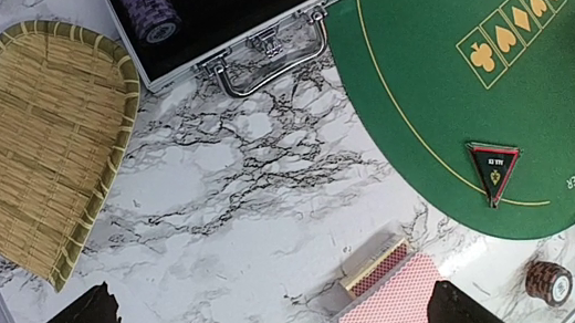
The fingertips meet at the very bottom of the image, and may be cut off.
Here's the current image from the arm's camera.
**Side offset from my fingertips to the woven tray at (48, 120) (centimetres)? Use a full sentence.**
To line the gripper up with the woven tray at (48, 120), it needs to move 20 centimetres to the left.

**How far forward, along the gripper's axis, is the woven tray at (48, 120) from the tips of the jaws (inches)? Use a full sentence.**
Counting only the direction the gripper points, the woven tray at (48, 120) is ahead of the jaw tips by 8 inches.

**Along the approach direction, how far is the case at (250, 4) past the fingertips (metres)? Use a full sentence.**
In the pointing direction, the distance still to close between the jaws and the case at (250, 4) is 0.27 metres.

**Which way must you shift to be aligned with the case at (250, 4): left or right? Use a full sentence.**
Measured against the claw, the case at (250, 4) lies left.

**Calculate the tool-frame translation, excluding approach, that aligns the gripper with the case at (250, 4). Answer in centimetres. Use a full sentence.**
To center the case at (250, 4) on the tool axis, the gripper moves 2 centimetres to the left and 4 centimetres up.

